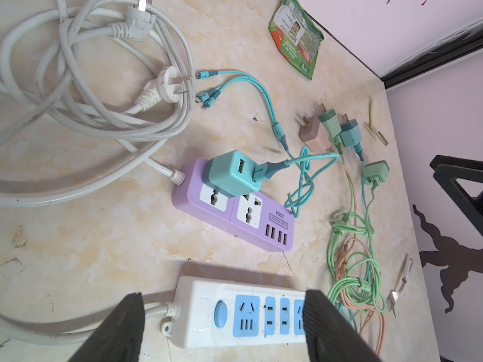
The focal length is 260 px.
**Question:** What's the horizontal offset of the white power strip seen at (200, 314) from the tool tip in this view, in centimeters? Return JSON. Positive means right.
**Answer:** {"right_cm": -1.7}

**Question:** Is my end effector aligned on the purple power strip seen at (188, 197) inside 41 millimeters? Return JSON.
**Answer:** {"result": false}

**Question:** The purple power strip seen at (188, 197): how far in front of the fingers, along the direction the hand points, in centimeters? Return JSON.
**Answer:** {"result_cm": 14.2}

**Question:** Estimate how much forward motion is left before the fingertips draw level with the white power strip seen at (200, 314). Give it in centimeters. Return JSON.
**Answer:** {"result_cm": 8.3}

